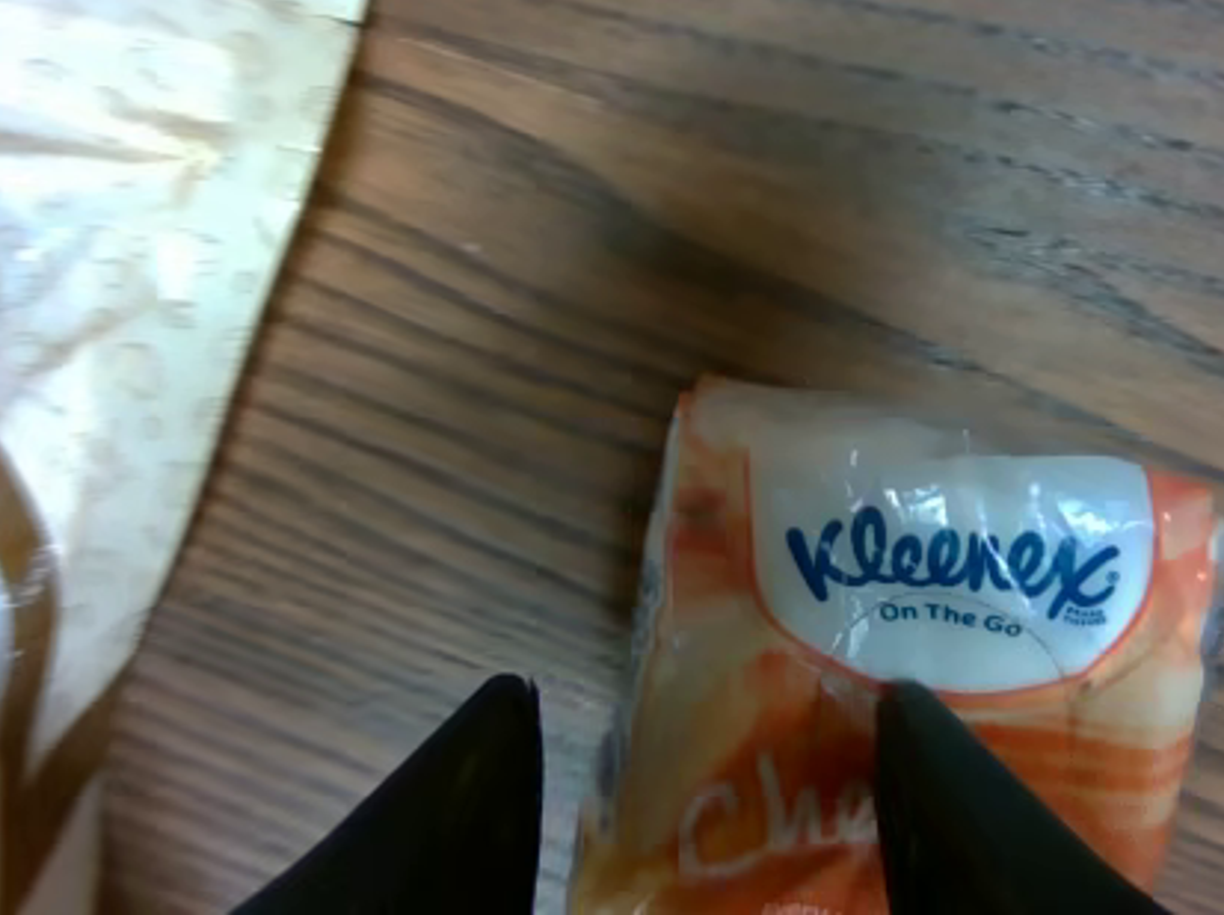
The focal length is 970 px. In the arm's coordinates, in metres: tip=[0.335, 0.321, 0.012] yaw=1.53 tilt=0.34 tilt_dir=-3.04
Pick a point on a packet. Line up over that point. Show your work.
Packet: at (875, 555)
Where the gripper would land: (715, 731)
Error right in the image ≈ 0.015 m
Error up in the image ≈ 0.020 m
Image right, in the arm's axes = (cos(yaw), sin(yaw)) = (cos(1.53), sin(1.53)) = (0.041, 0.999)
Image up, in the arm's axes = (-sin(yaw), cos(yaw)) = (-0.999, 0.041)
Move = error right · image right + error up · image up = 0.015 · (0.041, 0.999) + 0.020 · (-0.999, 0.041) = (-0.019, 0.016) m
Goal = tip + move = (0.335, 0.321) + (-0.019, 0.016) = (0.316, 0.337) m
Distance to move = √((-0.019)² + 0.016²) = 0.025 m
Lined up before moving (within 0.02 m)? 0.025 ≥ 0.02, so no
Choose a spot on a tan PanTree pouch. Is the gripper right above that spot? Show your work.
Tan PanTree pouch: at (78, 10)
Where the gripper would land: (715, 731)
Error right in the image ≈ -0.068 m
Error up in the image ≈ 0.072 m
Image right, in the arm's axes = (cos(yaw), sin(yaw)) = (cos(1.53), sin(1.53)) = (0.041, 0.999)
Image up, in the arm's axes = (-sin(yaw), cos(yaw)) = (-0.999, 0.041)
Move = error right · image right + error up · image up = -0.068 · (0.041, 0.999) + 0.072 · (-0.999, 0.041) = (-0.075, -0.065) m
Goal = tip + move = (0.335, 0.321) + (-0.075, -0.065) = (0.260, 0.256) m
Distance to move = √((-0.075)² + (-0.065)²) = 0.099 m
Lined up (within 0.02 m)? 0.099 ≥ 0.02, so no
